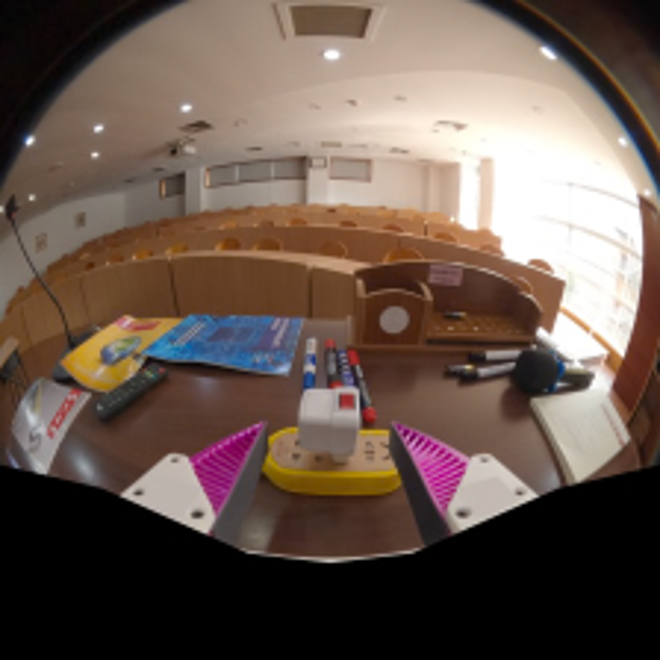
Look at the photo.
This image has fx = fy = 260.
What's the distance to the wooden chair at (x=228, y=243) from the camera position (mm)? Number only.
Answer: 2865
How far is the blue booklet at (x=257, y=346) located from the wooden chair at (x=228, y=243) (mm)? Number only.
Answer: 2886
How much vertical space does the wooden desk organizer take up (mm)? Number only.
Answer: 128
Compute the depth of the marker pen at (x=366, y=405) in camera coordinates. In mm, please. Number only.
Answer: 309
